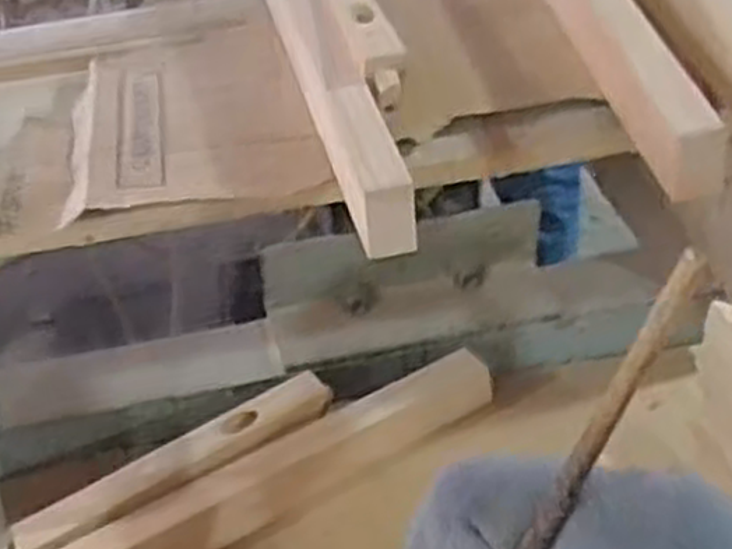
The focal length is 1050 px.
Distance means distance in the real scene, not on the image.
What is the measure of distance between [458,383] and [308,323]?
143 mm

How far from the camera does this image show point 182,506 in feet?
2.535

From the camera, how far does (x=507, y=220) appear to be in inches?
37.72

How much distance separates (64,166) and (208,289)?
161.7 centimetres

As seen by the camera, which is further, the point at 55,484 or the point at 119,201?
the point at 55,484

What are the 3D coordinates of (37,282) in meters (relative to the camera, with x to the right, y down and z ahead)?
(-0.737, 0.019, 2.343)

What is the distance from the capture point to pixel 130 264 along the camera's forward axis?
225.4 cm

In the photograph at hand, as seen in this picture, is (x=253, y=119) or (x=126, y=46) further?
(x=126, y=46)

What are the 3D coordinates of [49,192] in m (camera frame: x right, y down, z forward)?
(-0.209, -0.054, 0.694)

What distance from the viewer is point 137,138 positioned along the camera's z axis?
0.747m

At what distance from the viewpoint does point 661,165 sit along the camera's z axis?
0.668 m

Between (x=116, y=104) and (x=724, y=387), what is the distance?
0.472 m

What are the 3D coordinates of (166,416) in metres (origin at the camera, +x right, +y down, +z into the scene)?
(-0.168, 0.120, 0.878)

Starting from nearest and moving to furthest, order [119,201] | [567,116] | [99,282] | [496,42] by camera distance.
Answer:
[119,201] → [567,116] → [496,42] → [99,282]

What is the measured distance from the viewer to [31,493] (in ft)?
2.925

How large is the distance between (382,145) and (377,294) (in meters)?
0.317

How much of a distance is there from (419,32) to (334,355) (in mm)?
275

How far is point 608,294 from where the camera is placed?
95.9cm

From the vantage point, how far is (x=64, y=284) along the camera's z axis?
2.321 m

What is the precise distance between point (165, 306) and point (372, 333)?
56.39 inches

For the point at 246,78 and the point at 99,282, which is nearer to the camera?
the point at 246,78

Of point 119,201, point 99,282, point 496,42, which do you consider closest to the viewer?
point 119,201

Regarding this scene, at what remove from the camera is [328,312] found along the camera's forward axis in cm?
92.0
